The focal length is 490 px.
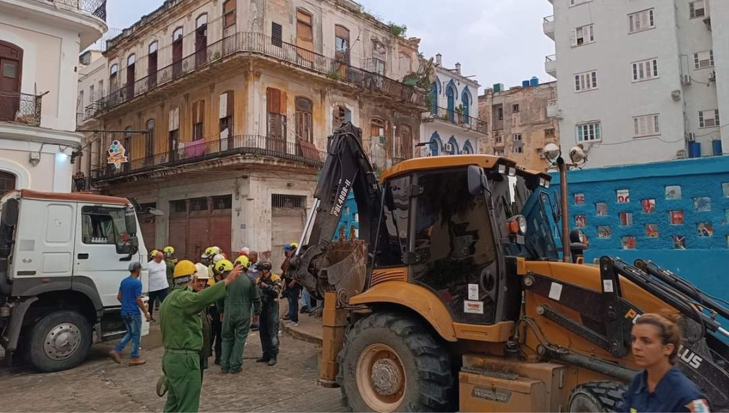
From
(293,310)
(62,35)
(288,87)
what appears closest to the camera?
(293,310)

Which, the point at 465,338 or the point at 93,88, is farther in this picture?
the point at 93,88

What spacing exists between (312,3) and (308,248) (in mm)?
19184

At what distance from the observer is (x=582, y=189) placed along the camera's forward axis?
299 inches

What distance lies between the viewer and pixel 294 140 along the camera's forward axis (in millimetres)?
21516

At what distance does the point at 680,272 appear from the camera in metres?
6.51

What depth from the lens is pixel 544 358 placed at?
4273 mm

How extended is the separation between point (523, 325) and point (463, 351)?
0.69 meters

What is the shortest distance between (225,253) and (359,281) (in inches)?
609

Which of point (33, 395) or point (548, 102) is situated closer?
point (33, 395)

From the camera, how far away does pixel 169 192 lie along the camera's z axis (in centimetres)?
2408

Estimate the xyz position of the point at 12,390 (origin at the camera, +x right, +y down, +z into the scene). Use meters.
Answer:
(-4.99, 2.61, 6.94)

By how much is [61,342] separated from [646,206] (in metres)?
9.20

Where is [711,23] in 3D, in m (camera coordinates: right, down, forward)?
(14.98, -7.88, 21.16)

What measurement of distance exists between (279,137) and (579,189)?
50.3 ft

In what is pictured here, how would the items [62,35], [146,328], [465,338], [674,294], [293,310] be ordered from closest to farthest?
1. [674,294]
2. [465,338]
3. [146,328]
4. [293,310]
5. [62,35]

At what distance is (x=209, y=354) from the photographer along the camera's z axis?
6.00 m

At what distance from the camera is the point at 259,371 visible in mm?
7691

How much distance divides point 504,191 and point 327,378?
2796 millimetres

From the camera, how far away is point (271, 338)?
26.8ft

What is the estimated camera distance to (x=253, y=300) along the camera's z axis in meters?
7.90

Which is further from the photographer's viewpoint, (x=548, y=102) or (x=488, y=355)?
(x=548, y=102)

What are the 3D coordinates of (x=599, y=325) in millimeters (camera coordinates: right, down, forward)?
(1918, 970, 4004)
